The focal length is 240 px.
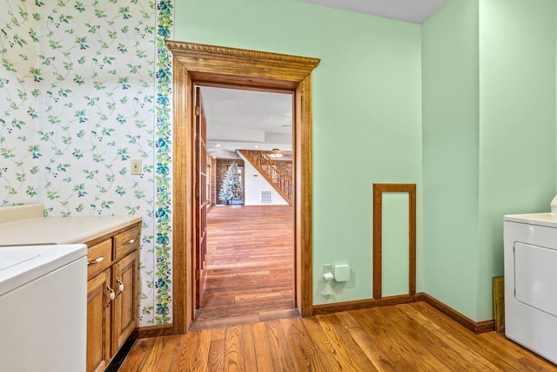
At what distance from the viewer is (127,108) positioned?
5.34 feet

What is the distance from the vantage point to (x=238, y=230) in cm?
515

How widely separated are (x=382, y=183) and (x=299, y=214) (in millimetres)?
760

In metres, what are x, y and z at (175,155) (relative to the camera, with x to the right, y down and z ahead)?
(-0.71, -0.21, 1.67)

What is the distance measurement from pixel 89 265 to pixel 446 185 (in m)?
2.35

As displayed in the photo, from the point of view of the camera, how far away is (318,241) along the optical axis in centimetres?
193

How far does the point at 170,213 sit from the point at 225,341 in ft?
3.06

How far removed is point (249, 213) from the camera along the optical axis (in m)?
7.68

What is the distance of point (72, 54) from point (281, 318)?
235 cm

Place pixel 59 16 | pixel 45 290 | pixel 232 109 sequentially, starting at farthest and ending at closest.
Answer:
pixel 232 109 → pixel 59 16 → pixel 45 290

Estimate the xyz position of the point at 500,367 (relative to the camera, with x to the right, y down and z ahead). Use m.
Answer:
(1.25, 1.02, 1.36)

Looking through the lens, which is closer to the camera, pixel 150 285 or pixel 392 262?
pixel 150 285

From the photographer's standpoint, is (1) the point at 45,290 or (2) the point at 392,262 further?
(2) the point at 392,262

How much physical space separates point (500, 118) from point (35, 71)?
3.09 metres

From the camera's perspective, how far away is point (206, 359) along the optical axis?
1439mm

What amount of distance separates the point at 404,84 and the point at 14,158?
281cm

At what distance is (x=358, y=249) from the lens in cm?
201

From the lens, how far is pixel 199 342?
5.22ft

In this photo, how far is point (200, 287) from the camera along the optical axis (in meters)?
2.17

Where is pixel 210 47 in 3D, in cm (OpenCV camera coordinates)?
(-48, -97, 169)

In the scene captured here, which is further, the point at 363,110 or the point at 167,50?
the point at 363,110

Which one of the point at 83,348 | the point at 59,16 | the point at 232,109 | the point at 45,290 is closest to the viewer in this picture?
the point at 45,290

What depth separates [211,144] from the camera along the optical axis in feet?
24.4
